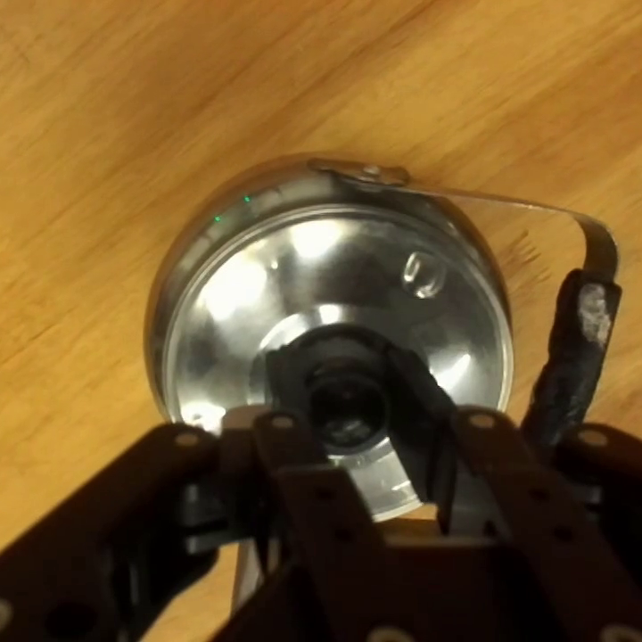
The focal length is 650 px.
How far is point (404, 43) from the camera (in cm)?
22.4
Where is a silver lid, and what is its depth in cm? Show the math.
Pixel: (313, 255)
Edge pixels: (149, 310), (500, 280)
Span in pixels = √((500 − 149)² + (310 − 280)²) = 352 px
True span ≈ 9.7 cm
Distance = focal length × true span ÷ span in pixels = 650 × 9.7 ÷ 352 = 17.9 cm
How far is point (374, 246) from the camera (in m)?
0.171
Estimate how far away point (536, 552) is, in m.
0.085
